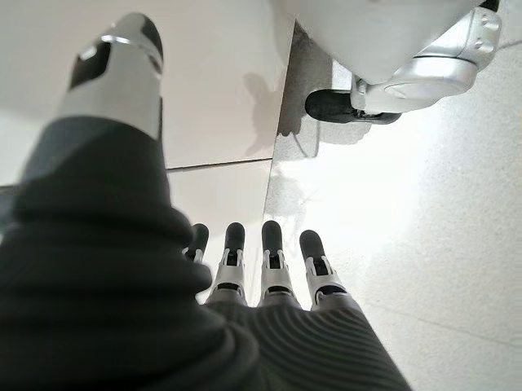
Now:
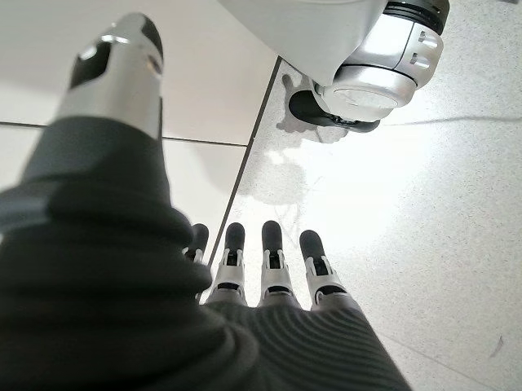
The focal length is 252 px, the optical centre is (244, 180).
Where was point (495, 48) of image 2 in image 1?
[506, 13]
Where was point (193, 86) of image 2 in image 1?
[230, 108]
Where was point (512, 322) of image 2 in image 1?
out of view
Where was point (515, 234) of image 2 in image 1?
out of view
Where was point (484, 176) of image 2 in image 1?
out of view
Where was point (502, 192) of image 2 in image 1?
out of view
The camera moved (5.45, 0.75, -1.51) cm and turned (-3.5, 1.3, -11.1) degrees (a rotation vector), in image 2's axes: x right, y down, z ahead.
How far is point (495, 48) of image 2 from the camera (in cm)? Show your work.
Same point in image 1: (506, 13)
Lens distortion: too large to triangulate
Depth by eye ≈ 47.1 cm
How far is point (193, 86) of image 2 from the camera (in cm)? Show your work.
Same point in image 1: (230, 108)
Lens distortion: small
With the camera's turn undone = (230, 108) rotated by (3.5, -1.3, 11.1) degrees = (240, 89)
Disparity in x = 240 - 193 = 47 px
Pixels from centre = 240 - 244 = -4 px
Depth = (focal length * move right - pixels from centre * move ahead) / disparity = (252 * 5.45 - (-4) * (-1.51)) / 47 = (1373.4 - 6.04) / 47 = 1367.36 / 47 = 29.1 cm
